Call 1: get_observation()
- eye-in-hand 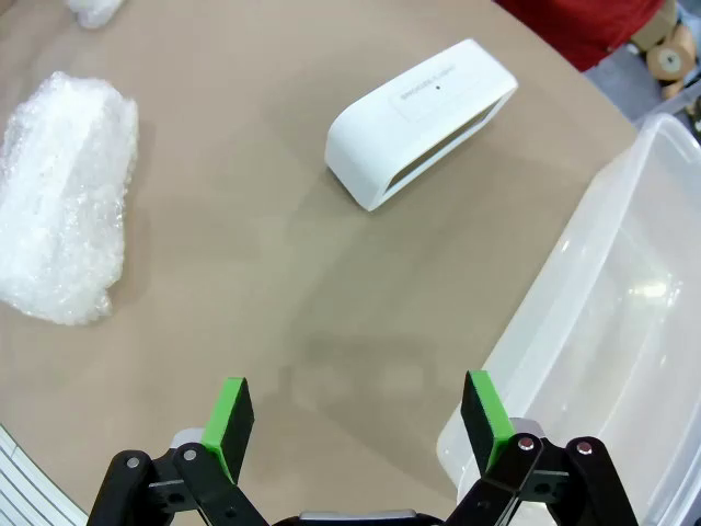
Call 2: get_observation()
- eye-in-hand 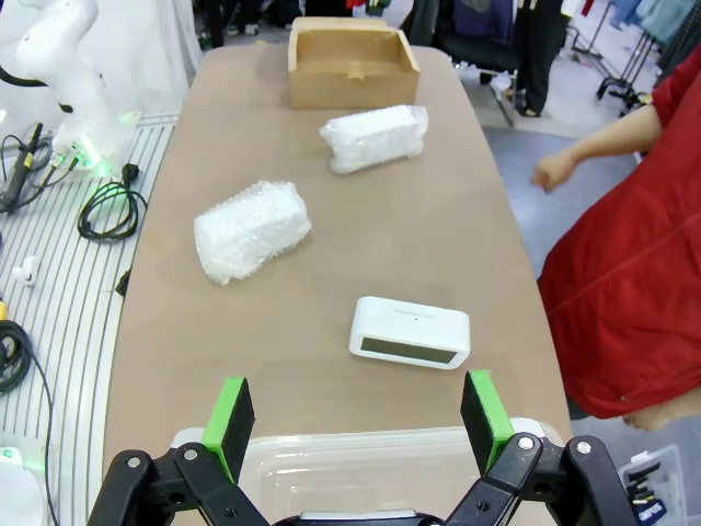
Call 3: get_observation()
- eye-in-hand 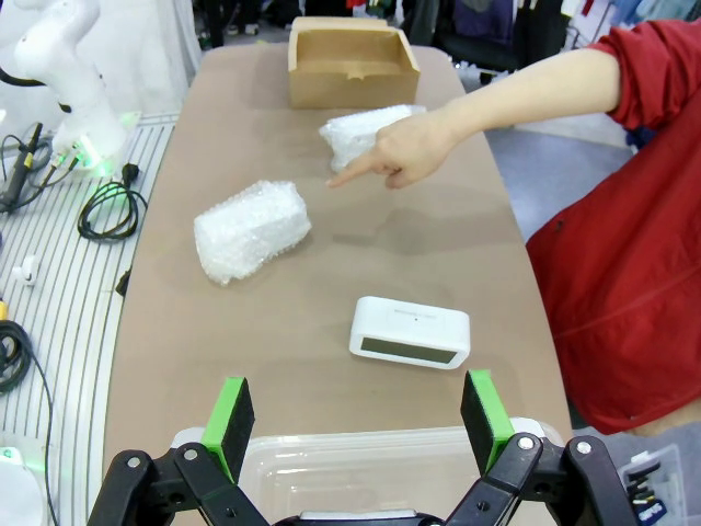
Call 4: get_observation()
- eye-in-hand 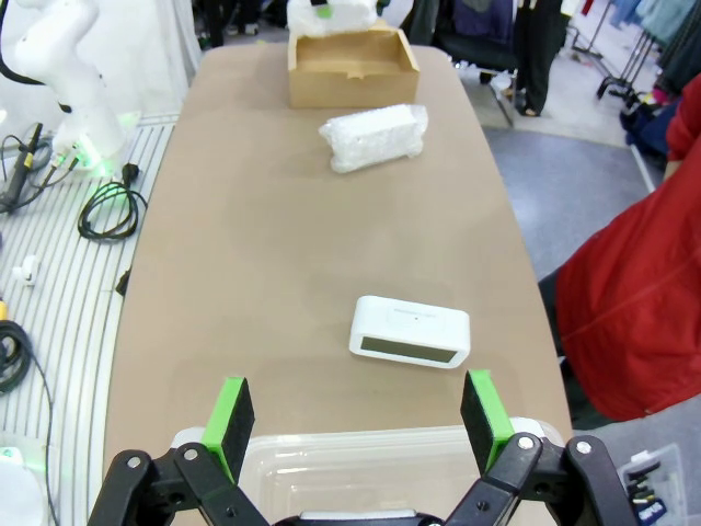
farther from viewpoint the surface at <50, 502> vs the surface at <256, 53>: The surface at <256, 53>.
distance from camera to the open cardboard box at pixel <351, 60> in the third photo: 81.6 cm.
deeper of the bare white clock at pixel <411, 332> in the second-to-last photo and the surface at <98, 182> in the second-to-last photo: The surface at <98, 182> in the second-to-last photo.
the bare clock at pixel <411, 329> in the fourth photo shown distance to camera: 43.0 cm.
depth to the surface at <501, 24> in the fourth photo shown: 197.3 cm.
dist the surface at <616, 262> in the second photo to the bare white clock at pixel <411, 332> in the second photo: 35.3 cm.
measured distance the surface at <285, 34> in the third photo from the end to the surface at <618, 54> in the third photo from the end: 353.2 cm.
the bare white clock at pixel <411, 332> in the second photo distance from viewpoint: 42.8 cm.
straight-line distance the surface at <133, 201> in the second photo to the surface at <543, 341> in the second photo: 79.1 cm.
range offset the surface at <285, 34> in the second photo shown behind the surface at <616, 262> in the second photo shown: 202.6 cm.
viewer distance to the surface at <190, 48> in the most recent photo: 191.5 cm.
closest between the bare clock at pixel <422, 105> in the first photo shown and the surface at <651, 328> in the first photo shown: The bare clock at pixel <422, 105> in the first photo shown.
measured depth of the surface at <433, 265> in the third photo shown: 55.9 cm.
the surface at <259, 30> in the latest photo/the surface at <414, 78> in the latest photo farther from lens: The surface at <259, 30> in the latest photo.
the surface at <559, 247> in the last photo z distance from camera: 175.4 cm.
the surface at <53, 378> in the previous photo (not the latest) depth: 55.1 cm.
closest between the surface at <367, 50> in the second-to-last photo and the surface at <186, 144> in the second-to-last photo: The surface at <186, 144> in the second-to-last photo.
